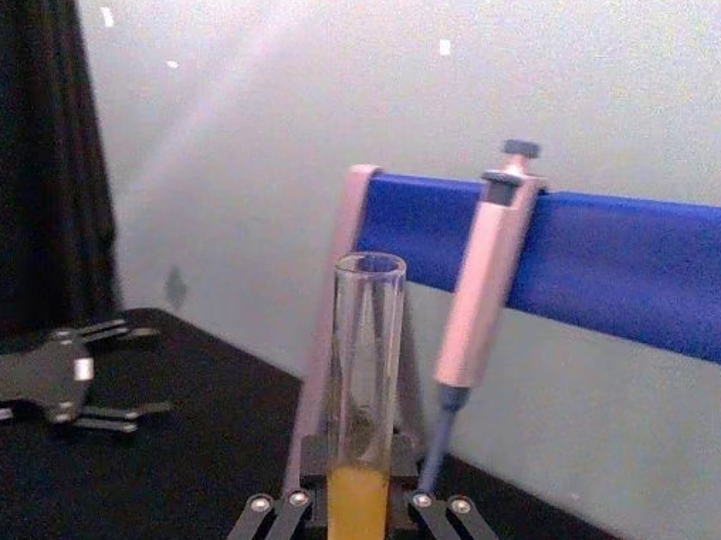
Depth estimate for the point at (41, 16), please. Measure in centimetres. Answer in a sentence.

As far as I can tell, the point at (41, 16) is 87.6 cm from the camera.

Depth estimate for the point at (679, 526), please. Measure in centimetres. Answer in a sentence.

As far as I can tell, the point at (679, 526) is 40.3 cm from the camera.

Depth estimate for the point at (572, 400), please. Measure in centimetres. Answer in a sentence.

As far as I can tell, the point at (572, 400) is 44.1 cm from the camera.

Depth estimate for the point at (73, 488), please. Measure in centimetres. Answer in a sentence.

As far as I can tell, the point at (73, 488) is 46.5 cm from the camera.

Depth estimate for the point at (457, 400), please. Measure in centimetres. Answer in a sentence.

As far as I can tell, the point at (457, 400) is 31.2 cm from the camera.

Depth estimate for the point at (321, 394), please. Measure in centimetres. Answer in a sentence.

As far as I can tell, the point at (321, 394) is 40.9 cm from the camera.

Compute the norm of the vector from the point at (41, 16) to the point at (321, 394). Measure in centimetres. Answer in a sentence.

The distance separating the point at (41, 16) and the point at (321, 394) is roughly 84.3 cm.

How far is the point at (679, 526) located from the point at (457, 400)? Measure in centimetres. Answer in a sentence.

The 3D distance between the point at (679, 526) and the point at (457, 400) comes to 22.3 cm.

